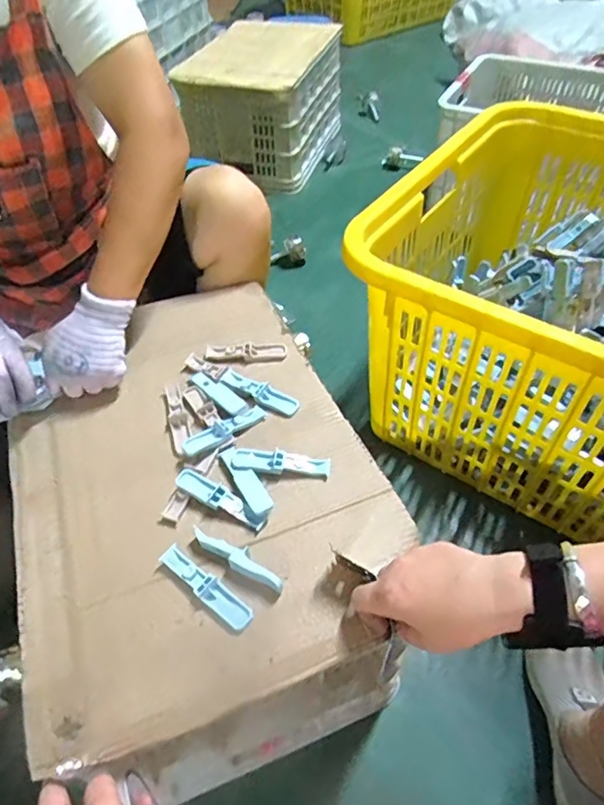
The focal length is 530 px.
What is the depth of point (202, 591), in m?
0.455
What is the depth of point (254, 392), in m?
0.599
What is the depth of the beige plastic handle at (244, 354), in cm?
64.9
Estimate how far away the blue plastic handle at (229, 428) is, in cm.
56.6
